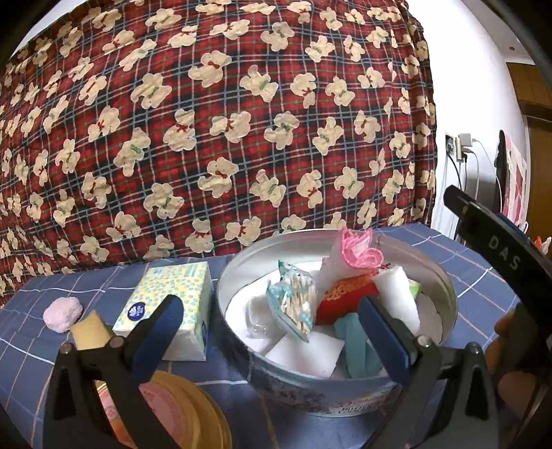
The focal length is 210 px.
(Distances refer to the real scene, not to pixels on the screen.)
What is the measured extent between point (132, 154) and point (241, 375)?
1.218 feet

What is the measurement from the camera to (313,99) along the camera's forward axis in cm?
35.5

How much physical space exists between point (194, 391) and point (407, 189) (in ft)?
2.06

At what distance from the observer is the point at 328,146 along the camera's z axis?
0.40 m

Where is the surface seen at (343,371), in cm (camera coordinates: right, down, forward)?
(6.5, 11.9, 14.9)

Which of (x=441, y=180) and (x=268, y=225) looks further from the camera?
(x=441, y=180)

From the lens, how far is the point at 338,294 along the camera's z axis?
0.673 feet

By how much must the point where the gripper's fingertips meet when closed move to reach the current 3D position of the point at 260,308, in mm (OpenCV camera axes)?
(-11, 50, 106)

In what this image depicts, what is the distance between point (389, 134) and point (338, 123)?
0.16m

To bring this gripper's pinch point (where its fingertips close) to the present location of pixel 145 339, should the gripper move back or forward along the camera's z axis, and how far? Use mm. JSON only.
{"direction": "back", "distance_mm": 63}

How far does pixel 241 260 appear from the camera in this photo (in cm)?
26.9

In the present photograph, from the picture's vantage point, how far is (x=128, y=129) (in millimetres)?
272

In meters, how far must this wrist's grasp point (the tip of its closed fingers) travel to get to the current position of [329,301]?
0.10

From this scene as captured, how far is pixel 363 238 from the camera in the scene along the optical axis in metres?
0.21

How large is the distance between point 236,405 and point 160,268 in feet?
0.66

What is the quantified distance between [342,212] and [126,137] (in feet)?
1.56

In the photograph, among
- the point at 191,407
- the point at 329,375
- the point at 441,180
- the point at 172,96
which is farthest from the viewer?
the point at 441,180

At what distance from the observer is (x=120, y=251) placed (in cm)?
35.7

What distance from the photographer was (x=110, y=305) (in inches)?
9.87

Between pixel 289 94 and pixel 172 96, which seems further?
pixel 289 94

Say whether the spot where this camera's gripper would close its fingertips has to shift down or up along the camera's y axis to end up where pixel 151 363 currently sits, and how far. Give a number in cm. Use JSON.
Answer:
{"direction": "down", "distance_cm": 1.9}

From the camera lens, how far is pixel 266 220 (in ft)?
1.41

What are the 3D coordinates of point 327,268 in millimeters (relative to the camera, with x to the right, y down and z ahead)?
(71, 40, 253)

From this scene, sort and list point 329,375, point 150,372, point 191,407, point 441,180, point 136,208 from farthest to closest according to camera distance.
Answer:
point 441,180, point 136,208, point 329,375, point 191,407, point 150,372

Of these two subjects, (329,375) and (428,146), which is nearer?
(329,375)

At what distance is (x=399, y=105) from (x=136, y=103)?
60.8 cm

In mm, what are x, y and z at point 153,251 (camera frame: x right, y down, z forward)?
(-236, 30, 381)
